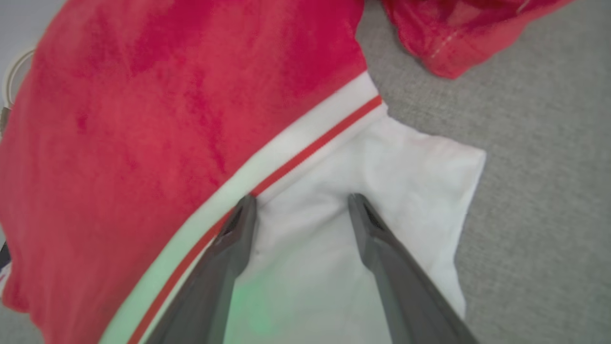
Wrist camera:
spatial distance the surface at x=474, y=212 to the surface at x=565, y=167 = 4.8 cm
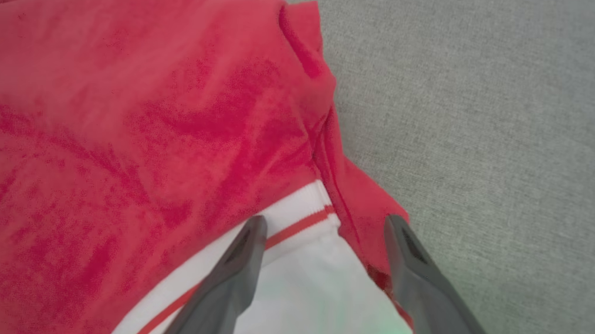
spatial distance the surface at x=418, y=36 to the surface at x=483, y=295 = 14.9 cm
